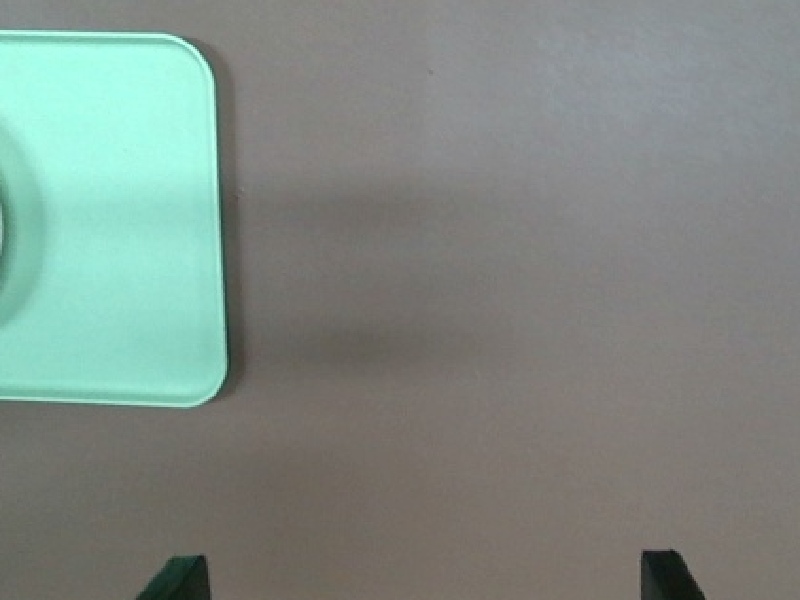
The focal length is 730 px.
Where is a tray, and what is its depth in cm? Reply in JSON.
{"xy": [89, 125], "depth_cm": 50.9}
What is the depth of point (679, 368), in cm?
53.4
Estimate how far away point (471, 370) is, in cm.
54.1
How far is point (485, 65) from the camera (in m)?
0.492
